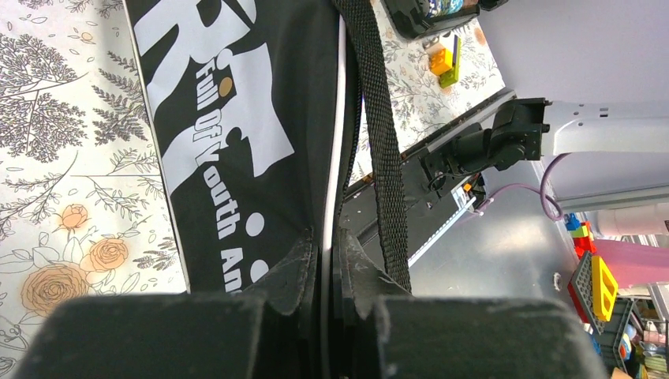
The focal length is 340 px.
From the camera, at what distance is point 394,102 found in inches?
20.73

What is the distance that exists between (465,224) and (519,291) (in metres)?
0.194

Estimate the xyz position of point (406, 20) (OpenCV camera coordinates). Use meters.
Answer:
(0.113, -0.275, 0.538)

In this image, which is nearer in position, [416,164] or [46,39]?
[46,39]

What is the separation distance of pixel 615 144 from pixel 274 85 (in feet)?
1.510

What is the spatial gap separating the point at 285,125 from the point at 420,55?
509 millimetres

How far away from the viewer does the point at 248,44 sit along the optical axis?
17.9 cm

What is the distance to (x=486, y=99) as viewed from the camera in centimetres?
69.9

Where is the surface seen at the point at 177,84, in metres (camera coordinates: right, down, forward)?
(-0.099, -0.068, 0.211)

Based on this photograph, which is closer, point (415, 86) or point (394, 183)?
point (394, 183)

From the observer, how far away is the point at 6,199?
0.249 m

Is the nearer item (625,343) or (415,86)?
(415,86)

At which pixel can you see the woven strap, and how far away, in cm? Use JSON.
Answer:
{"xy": [386, 143], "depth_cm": 12.8}

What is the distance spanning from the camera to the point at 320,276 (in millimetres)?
103

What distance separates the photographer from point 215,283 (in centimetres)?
17.5

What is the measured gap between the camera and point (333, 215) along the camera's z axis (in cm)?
11.8

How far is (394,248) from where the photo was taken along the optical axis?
0.126m

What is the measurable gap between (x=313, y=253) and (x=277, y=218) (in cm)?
5.0
